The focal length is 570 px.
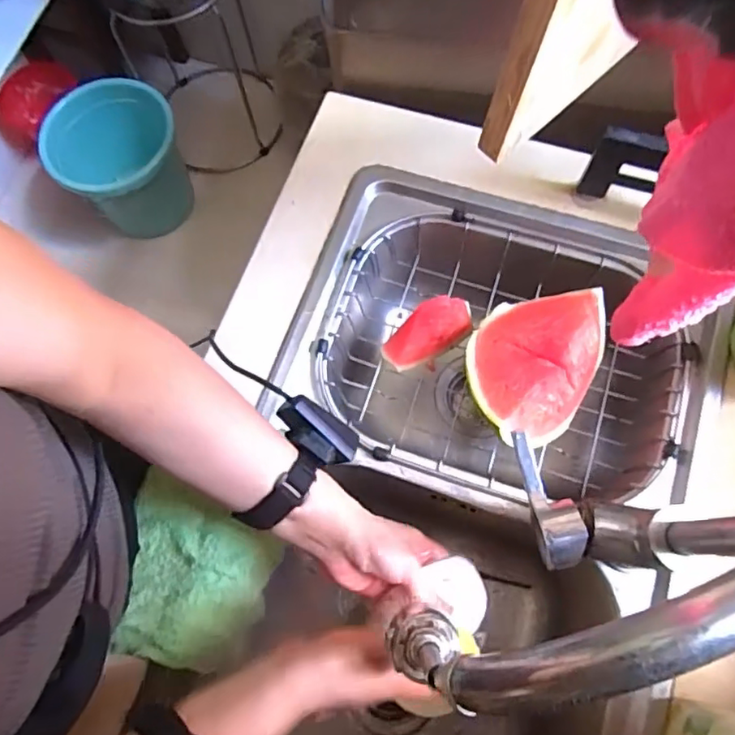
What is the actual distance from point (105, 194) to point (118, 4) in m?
0.416

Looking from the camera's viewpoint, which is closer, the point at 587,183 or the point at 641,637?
the point at 641,637

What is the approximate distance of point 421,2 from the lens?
601mm

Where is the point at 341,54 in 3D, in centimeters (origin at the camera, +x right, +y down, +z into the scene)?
(-3.2, -37.4, 67.7)

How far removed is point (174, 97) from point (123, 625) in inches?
73.77

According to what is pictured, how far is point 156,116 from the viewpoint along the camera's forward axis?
1.422m

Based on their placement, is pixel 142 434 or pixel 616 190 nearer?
pixel 142 434

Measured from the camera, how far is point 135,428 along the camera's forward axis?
1.218ft

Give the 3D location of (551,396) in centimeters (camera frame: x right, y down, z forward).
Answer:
(17.8, 2.8, 54.8)

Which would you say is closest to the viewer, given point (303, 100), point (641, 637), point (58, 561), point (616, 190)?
point (641, 637)

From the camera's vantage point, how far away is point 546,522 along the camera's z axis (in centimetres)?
45.1

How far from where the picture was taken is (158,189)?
1.412 m

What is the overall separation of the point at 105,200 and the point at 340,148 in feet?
3.444

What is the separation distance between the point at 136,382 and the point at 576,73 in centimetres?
34.2

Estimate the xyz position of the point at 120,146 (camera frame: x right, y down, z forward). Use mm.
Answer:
(-615, -550, 1409)

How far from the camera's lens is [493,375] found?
54.5 cm

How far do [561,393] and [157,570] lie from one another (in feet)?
1.368

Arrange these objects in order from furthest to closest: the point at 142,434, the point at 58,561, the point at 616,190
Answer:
the point at 616,190 → the point at 142,434 → the point at 58,561

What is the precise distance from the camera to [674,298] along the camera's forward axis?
7.33 inches

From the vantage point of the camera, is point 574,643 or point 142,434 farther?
point 142,434

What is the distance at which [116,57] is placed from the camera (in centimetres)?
158.8

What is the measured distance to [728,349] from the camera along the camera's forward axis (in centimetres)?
55.9

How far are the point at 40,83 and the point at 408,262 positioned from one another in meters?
1.595
